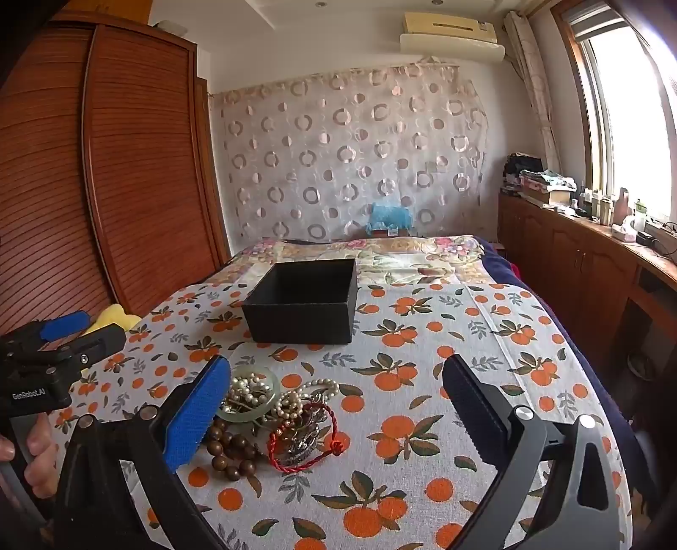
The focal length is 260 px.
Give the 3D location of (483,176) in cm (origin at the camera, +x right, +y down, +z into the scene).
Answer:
(120.9, -89.8, 177.5)

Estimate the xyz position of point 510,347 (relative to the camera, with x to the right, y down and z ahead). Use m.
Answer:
(0.202, 0.072, 0.249)

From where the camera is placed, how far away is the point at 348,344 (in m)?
0.299

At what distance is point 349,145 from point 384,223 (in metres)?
0.697

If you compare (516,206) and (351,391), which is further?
(516,206)

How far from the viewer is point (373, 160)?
191.5 centimetres

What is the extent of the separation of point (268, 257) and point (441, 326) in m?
1.250

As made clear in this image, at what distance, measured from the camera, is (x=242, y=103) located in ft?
5.844

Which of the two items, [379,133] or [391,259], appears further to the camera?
[379,133]

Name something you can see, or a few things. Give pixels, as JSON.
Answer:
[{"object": "red cord bracelet", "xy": [305, 440]}, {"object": "pale green bangle", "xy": [250, 398]}]

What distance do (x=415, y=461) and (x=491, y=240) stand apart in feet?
7.515

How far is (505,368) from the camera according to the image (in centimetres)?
22.5

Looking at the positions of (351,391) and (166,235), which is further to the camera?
(166,235)

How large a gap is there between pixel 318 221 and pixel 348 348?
200.2 centimetres

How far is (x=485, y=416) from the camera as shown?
0.064 meters

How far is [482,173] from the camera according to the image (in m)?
1.761

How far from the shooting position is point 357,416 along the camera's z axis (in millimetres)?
209

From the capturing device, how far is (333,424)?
0.191 meters
